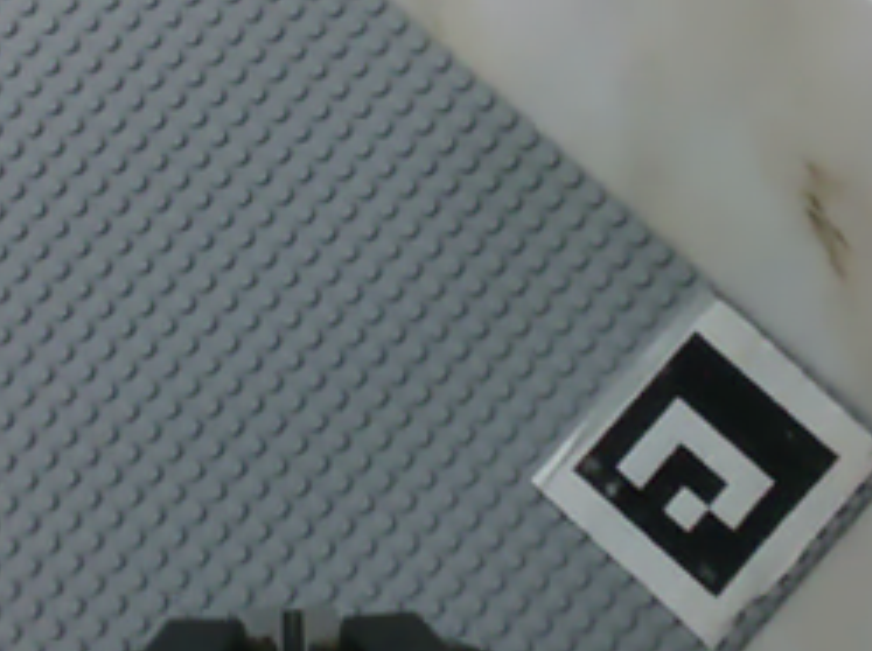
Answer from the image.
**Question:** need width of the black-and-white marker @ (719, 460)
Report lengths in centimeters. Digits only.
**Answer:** 6.5

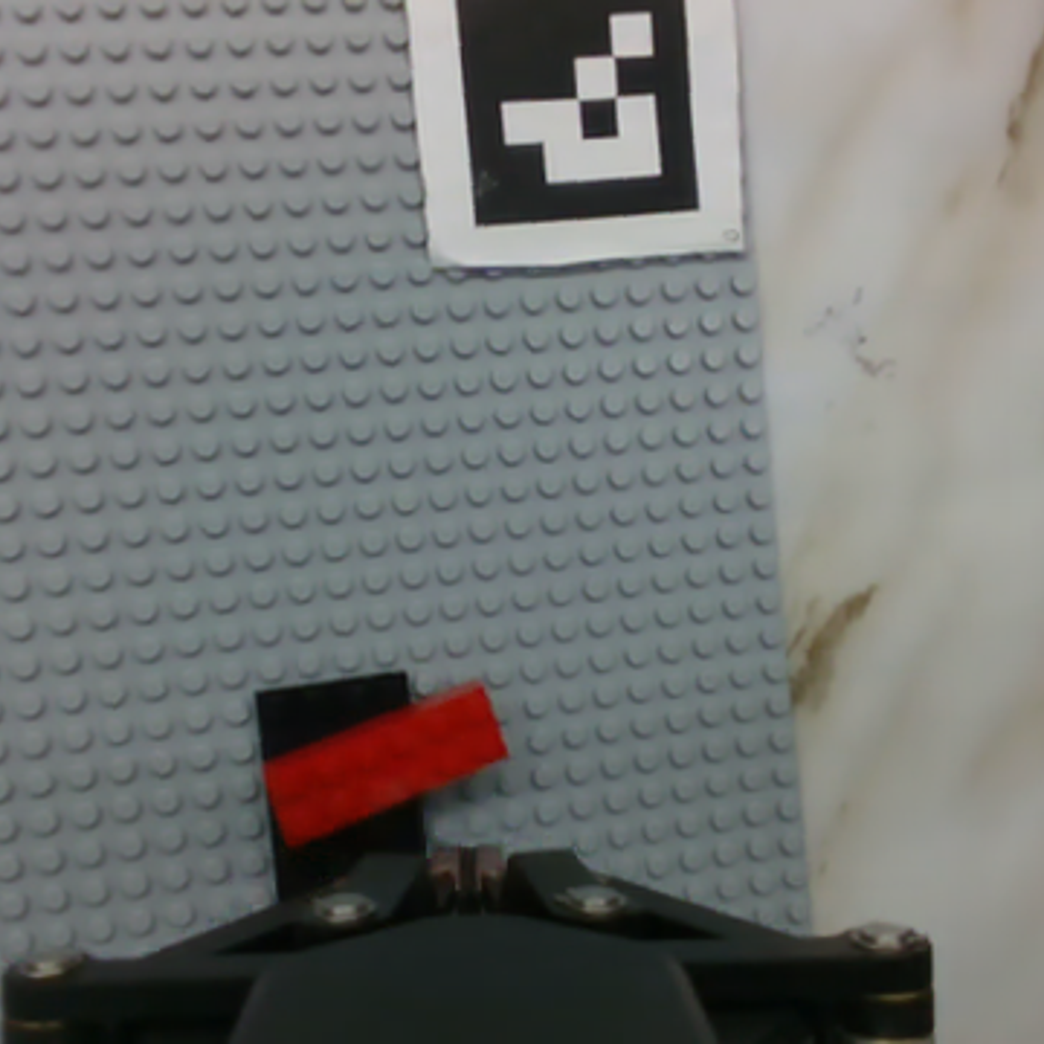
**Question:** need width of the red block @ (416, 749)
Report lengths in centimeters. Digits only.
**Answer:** 1.7

